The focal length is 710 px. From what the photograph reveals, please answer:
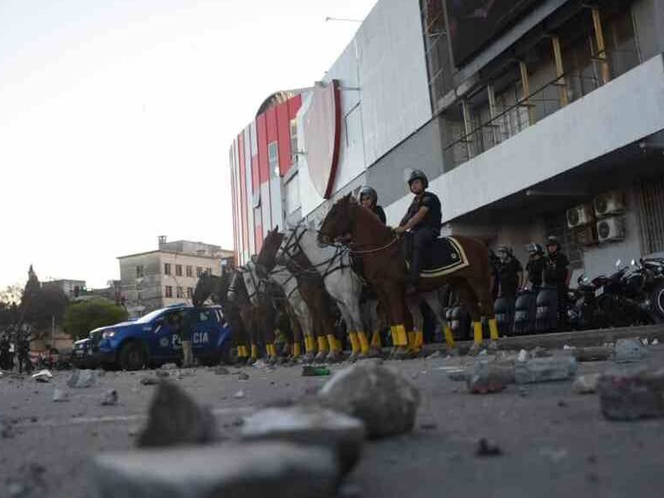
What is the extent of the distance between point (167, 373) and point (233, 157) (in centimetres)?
3961

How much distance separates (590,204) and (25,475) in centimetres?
1574

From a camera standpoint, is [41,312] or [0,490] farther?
[41,312]

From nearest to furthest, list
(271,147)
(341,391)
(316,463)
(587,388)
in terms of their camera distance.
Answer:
(316,463), (341,391), (587,388), (271,147)

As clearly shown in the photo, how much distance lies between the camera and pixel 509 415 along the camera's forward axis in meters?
2.99

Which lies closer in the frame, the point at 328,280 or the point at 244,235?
the point at 328,280

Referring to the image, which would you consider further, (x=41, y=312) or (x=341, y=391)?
(x=41, y=312)

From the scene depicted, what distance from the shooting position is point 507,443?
7.67 feet

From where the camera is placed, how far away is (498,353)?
873 centimetres

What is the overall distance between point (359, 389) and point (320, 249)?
8.61m

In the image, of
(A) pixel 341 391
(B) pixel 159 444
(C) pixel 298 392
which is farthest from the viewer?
(C) pixel 298 392

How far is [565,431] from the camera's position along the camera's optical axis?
2.46m

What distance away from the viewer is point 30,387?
886cm

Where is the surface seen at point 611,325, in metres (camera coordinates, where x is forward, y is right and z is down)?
(11.88, 4.67, 1.28)

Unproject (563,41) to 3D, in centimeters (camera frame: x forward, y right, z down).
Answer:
(1631, 531, -478)

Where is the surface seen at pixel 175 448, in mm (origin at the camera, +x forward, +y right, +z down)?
(1610, -357, 455)

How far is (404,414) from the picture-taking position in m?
2.64

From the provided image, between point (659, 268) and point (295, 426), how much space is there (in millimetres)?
9636

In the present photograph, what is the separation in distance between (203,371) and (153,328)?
634 cm

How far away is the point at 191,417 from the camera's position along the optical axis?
1.95 metres

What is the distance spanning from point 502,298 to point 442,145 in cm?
824

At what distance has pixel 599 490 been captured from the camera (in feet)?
5.48

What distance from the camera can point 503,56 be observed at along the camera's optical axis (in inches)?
687
